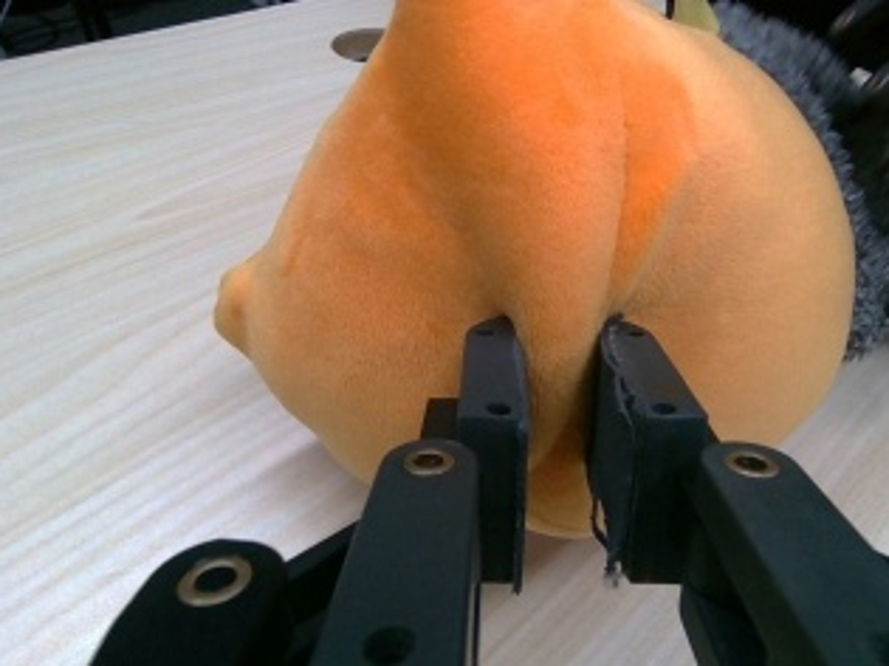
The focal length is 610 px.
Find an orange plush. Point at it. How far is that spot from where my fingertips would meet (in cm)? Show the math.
Where the fingertips would meet: pixel (558, 374), depth ≈ 11.2 cm
Orange plush: pixel (565, 176), depth ≈ 11.0 cm
Ahead = object depth − fingertip depth = 11.0 − 11.2 = -0.2 cm
Right of the fingertips ≈ 0.1 cm
Down from the fingertips ≈ -3.6 cm
Straight-line distance = √(ahead² + right² + down²) = √((-0.2)² + 0.1² + (-3.6)²) = 3.6 cm
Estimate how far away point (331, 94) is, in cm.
31.7
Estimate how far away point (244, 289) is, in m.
0.129
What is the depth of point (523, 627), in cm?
14.7
